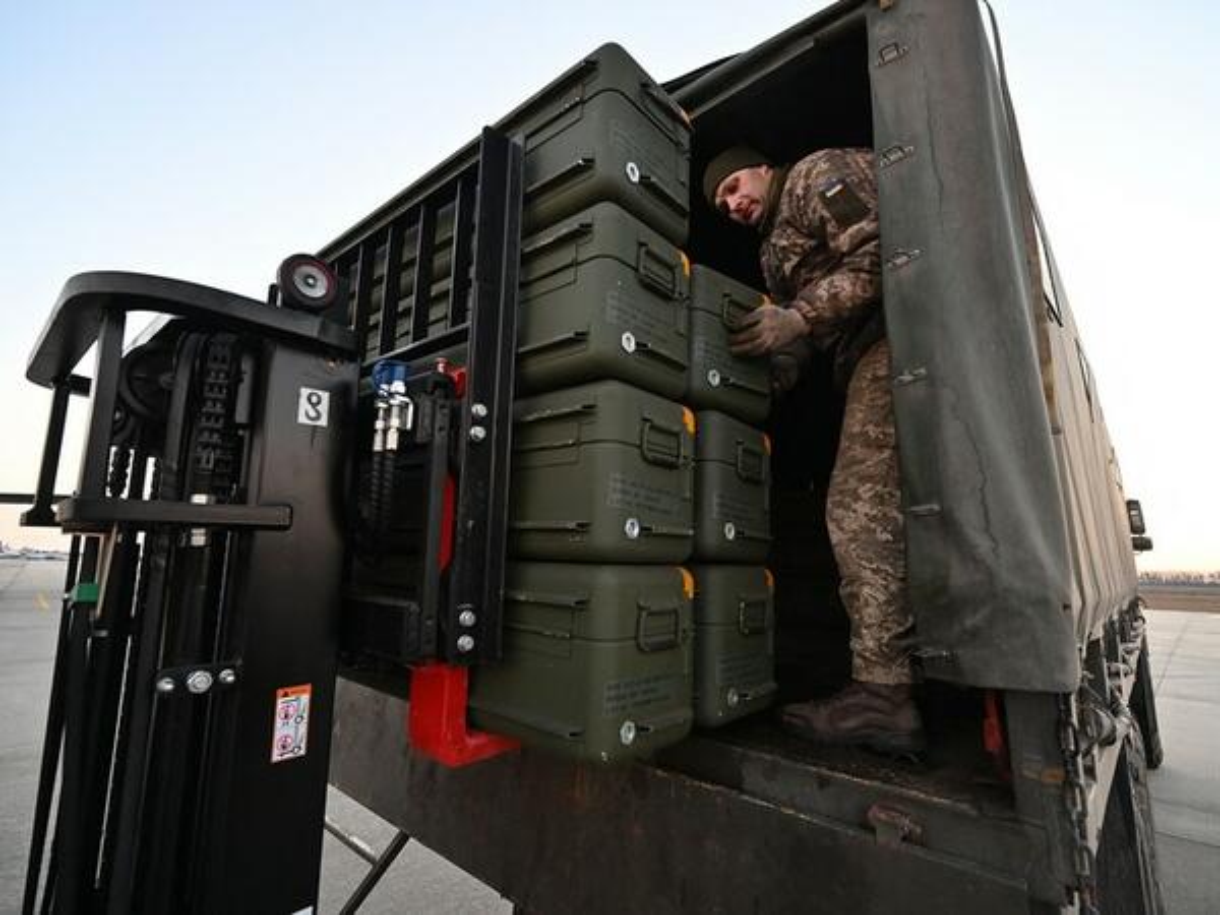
For this image, determine the depth of the camouflage trousers. Report lengths in metres. -> 1.75 m.
Give me the range from the camera to the olive green case at <590, 661>. Report lengths in metres. -> 1.48 m.
please estimate depth for the black metal frame at <450, 413>
Report lengths in metres. -> 1.58 m.
Is pixel <1060, 635> nearer the camera than the combat boot at <861, 718> is? (Y/N) -> Y.
Is the stack of green crates at <629, 442> at less than 3 m from the camera? (Y/N) -> Y.
How far from the camera would you say pixel <537, 604> is? Report lengths in metres. -> 1.59 m.
Estimate the real-world distance between the olive green case at <590, 661> and the combat boot at <861, 718>. Report lengths in metres. -> 0.64 m.
